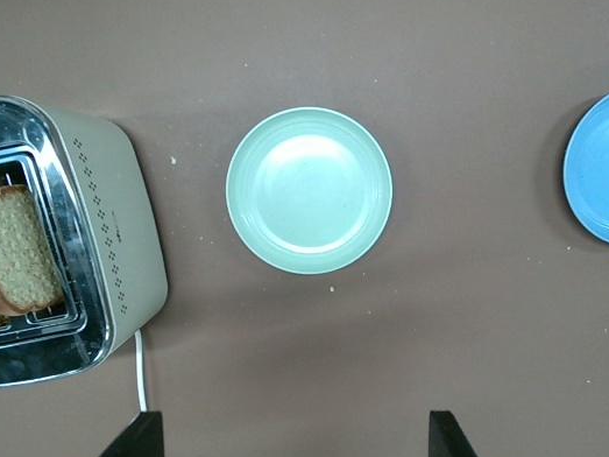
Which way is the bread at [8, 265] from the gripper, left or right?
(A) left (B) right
A
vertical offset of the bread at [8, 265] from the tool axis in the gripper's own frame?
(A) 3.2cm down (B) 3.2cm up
B
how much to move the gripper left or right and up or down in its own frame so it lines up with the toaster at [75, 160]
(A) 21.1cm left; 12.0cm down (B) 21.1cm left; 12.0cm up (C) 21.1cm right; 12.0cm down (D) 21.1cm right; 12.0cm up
B
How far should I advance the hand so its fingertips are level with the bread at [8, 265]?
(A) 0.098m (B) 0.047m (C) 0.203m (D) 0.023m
C
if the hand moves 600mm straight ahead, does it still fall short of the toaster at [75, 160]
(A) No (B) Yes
A
